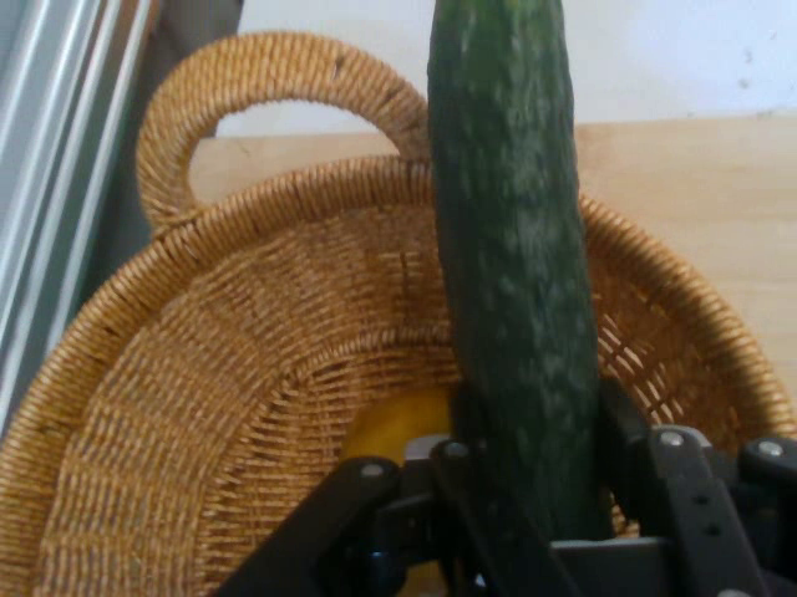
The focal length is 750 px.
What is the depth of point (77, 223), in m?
0.496
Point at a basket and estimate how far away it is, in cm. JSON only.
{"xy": [213, 412], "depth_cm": 30.2}
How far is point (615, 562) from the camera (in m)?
0.109
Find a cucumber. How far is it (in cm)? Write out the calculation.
Pixel: (511, 249)
Edges: (445, 276), (585, 262)
Size in pixels = √((585 − 445)² + (276 − 262)²) = 141 px
Real size ≈ 3.1 cm
Distance = focal length × real size ÷ size in pixels = 750 × 3.1 ÷ 141 = 16.5 cm
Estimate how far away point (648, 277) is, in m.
0.223
